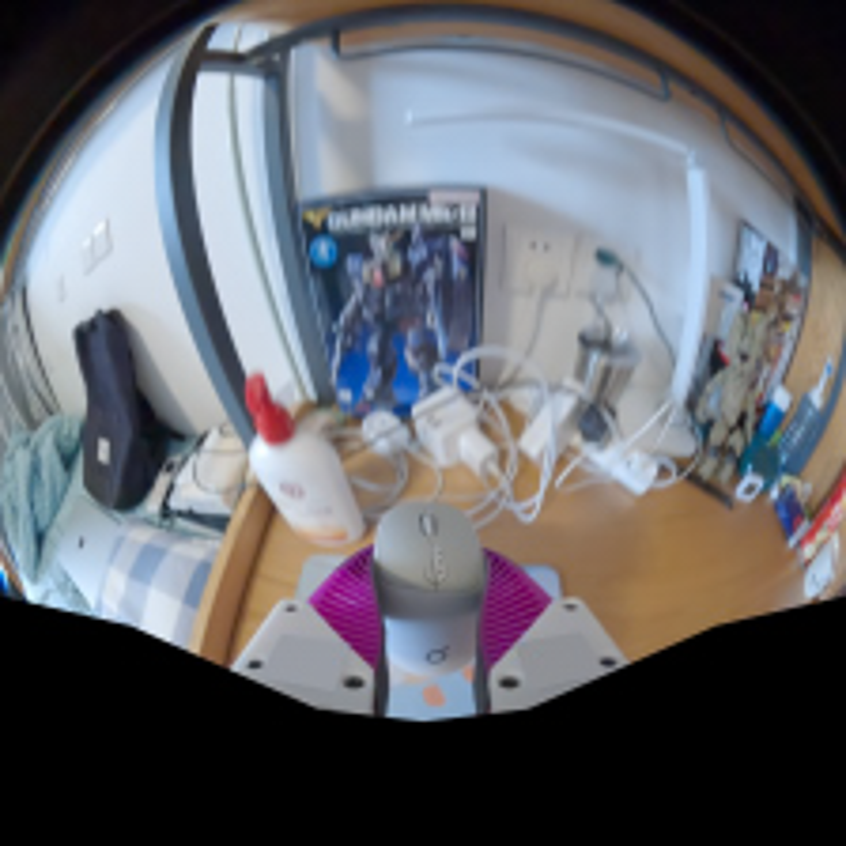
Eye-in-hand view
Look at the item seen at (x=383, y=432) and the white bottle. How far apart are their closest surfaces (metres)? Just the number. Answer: 0.081
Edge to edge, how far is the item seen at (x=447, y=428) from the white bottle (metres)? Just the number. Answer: 0.116
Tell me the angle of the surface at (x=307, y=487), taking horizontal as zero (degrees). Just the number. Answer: 89
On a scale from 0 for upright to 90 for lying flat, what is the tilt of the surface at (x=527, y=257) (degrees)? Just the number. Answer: 10
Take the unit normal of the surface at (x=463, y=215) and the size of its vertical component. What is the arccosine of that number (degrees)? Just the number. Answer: 90
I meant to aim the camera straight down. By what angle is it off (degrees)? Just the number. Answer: 47
